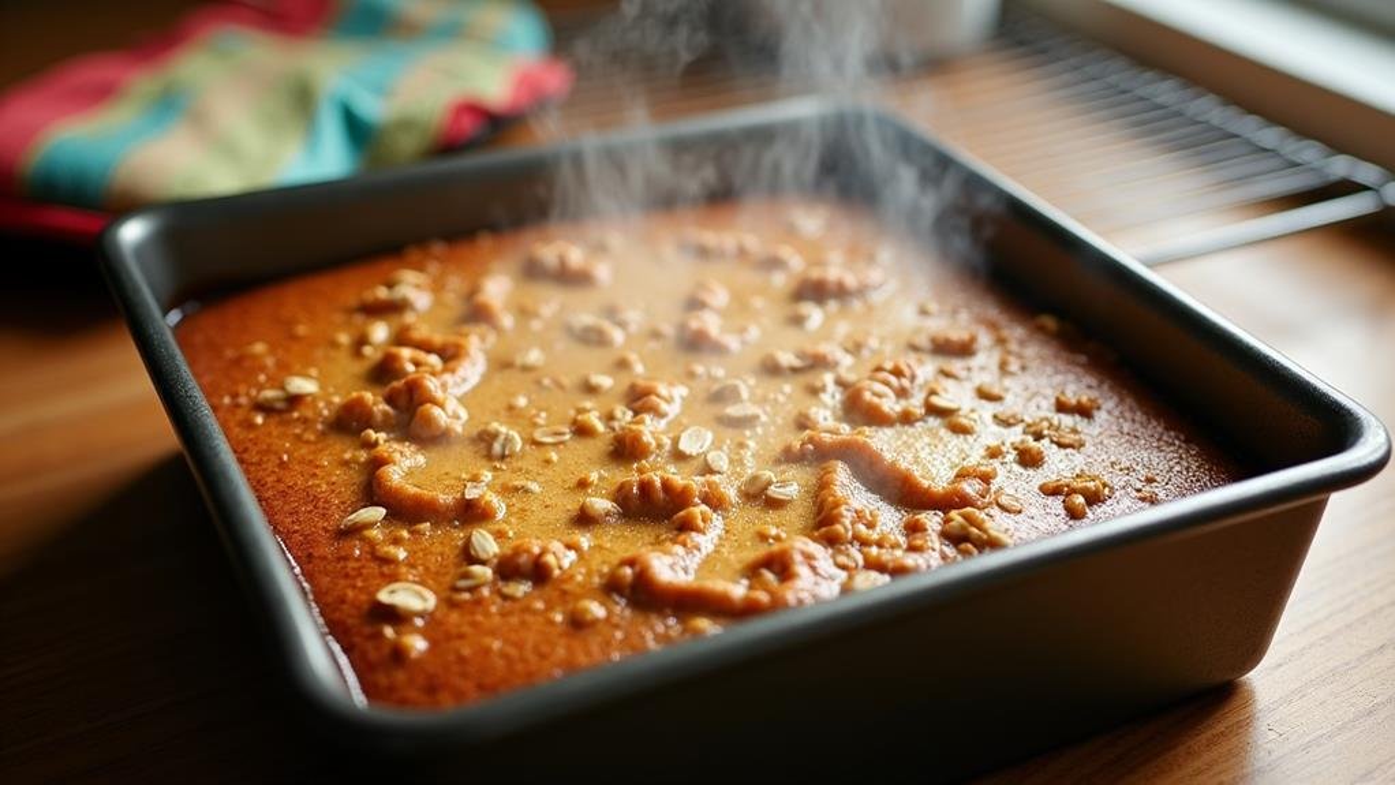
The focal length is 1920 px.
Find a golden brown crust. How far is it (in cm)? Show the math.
Pixel: (654, 436)
Edges: (236, 452), (1223, 460)
Span in the image = sqrt((1223 - 236)**2 + (460 - 452)**2) = 987 px
Physical span ~ 22.0 cm
Distance = focal length * physical span / span in the image = 1920 * 22.0 / 987 = 42.8 cm
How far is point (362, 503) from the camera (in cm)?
41.1
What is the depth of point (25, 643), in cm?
40.9
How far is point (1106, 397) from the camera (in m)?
0.437
